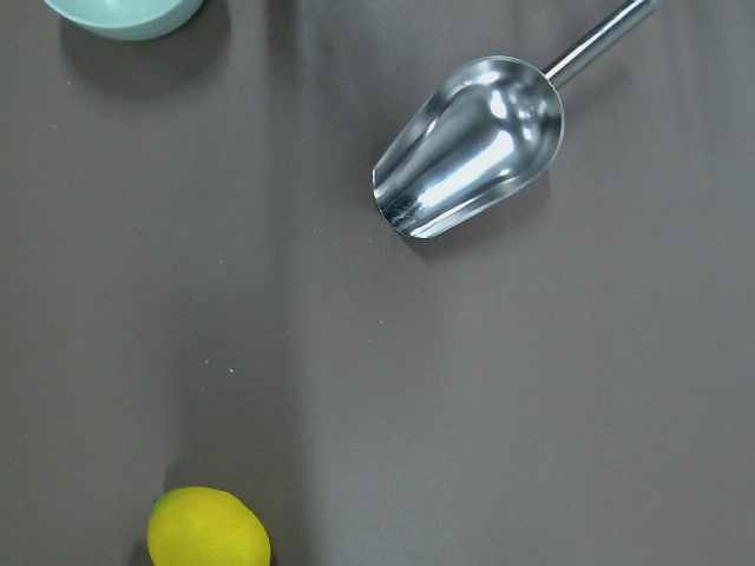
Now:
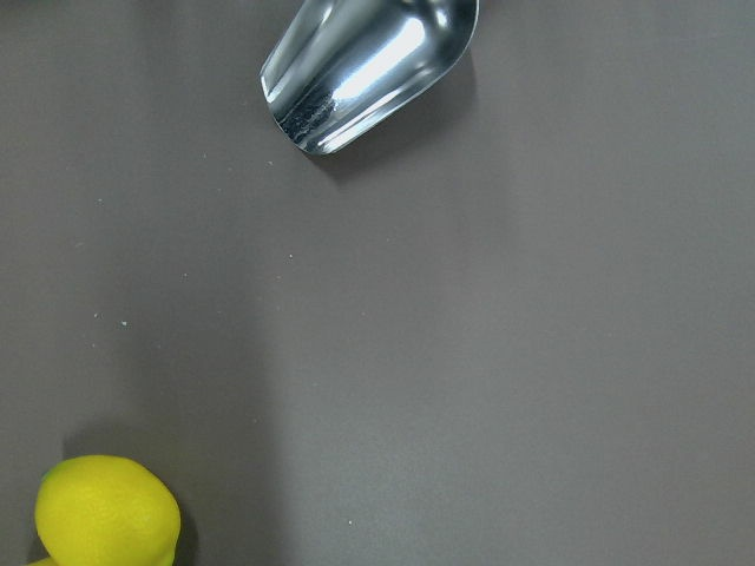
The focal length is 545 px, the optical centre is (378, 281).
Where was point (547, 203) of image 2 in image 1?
[607, 293]
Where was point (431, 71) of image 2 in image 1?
[513, 179]
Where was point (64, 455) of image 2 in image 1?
[166, 483]
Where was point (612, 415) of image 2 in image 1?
[657, 487]
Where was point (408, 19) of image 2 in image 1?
[499, 134]
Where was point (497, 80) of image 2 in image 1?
[568, 186]
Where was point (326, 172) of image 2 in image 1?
[417, 252]
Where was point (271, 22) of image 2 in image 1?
[380, 124]
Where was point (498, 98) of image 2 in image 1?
[568, 201]
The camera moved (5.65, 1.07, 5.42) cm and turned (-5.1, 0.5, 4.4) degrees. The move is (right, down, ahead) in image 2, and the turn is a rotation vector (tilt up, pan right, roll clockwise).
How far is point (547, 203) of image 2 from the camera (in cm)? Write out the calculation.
Match in image 1: (607, 293)
Lens distortion: small
With the camera's turn undone = (607, 293) rotated by (5.1, -0.5, -4.4) degrees = (601, 227)
Disparity in x = 601 - 547 = 54 px
Pixels from centre = 601 - 378 = 223 px
Depth = (focal length * move right - pixels from centre * move ahead) / disparity = (545 * 5.65 - 223 * 5.42) / 54 = (3079.25 - 1208.66) / 54 = 1870.59 / 54 = 34.6 cm
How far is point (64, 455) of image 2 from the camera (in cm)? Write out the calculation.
Match in image 1: (166, 483)
Lens distortion: small
With the camera's turn undone = (166, 483) rotated by (5.1, -0.5, -4.4) degrees = (181, 445)
Disparity in x = 181 - 64 = 117 px
Pixels from centre = 181 - 378 = -197 px
Depth = (focal length * move right - pixels from centre * move ahead) / disparity = (545 * 5.65 - (-197) * 5.42) / 117 = (3079.25 - (-1067.74)) / 117 = 4146.99 / 117 = 35.4 cm
